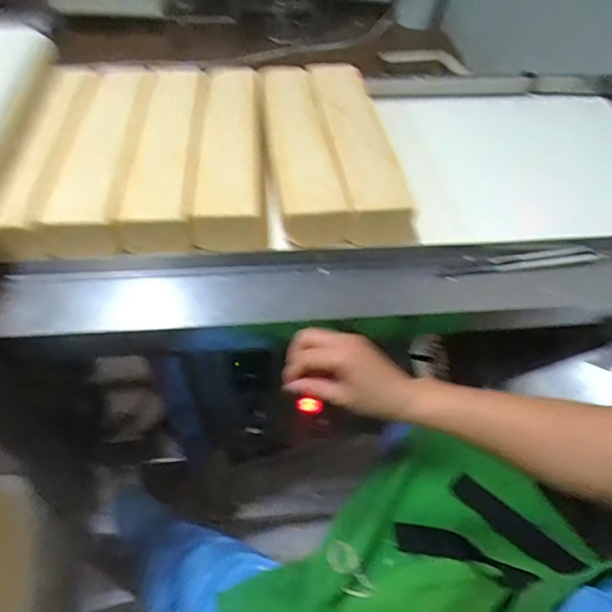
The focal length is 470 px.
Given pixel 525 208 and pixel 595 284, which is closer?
pixel 595 284

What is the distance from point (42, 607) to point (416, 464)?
17.64 inches

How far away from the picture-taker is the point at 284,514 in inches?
40.35

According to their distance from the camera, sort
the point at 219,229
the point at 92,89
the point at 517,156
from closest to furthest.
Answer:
the point at 219,229
the point at 92,89
the point at 517,156

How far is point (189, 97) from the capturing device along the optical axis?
66.0cm

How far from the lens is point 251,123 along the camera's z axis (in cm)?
63.4

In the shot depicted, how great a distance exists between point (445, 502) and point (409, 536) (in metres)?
0.064

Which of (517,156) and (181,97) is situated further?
(517,156)

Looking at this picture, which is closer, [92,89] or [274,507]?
[92,89]

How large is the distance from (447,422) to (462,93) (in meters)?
0.654

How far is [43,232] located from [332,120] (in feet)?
1.290

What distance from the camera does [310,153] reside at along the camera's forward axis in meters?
0.600

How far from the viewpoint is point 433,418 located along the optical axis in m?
0.428

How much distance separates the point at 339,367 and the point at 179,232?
235 mm

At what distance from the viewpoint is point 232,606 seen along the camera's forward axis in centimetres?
58.0

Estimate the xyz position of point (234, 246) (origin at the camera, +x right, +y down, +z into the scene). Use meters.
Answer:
(-0.082, -0.069, 0.541)

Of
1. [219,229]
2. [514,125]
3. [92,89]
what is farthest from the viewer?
[514,125]

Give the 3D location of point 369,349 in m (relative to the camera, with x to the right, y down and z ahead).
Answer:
(0.061, 0.042, 0.450)

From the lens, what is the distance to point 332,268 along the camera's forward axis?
525 millimetres

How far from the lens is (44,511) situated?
1.681 feet

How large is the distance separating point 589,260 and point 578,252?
0.056 feet

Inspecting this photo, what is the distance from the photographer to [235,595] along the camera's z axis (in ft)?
1.933

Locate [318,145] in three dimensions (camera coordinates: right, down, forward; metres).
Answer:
(0.016, -0.207, 0.606)
